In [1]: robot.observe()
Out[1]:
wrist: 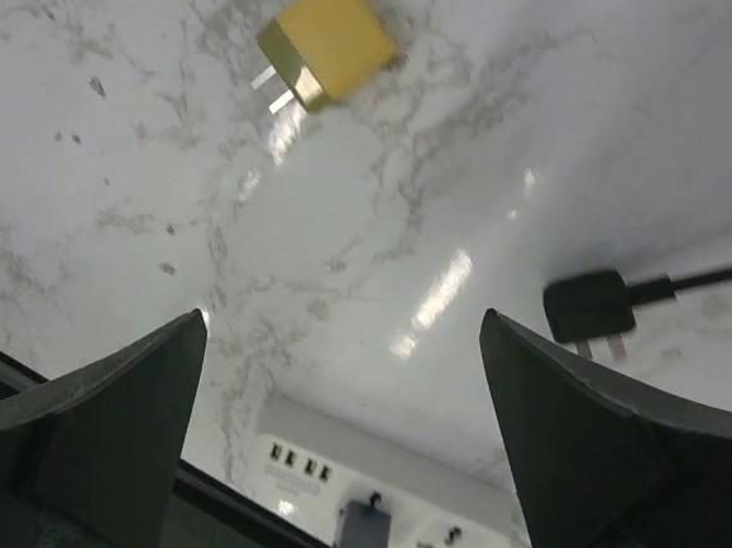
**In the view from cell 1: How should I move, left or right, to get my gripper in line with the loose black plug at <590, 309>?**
The answer is right.

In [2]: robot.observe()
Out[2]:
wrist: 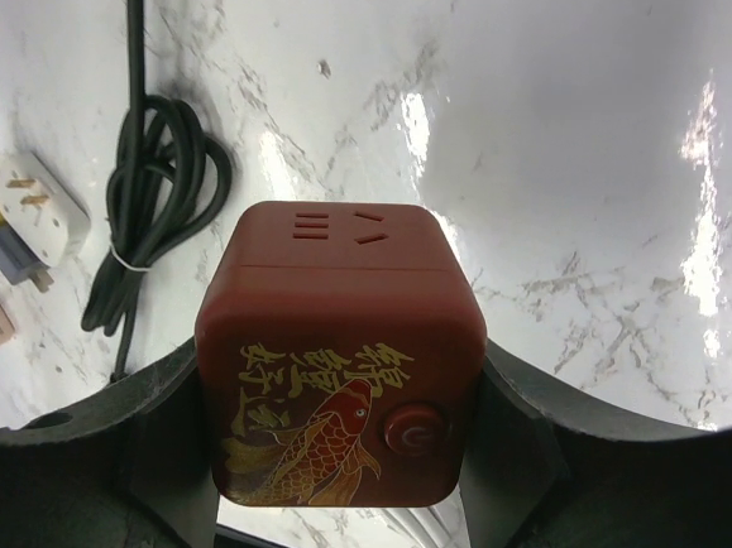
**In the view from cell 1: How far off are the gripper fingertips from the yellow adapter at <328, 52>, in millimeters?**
Distance is 115 mm.

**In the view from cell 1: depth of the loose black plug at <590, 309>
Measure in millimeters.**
That's 210 mm.

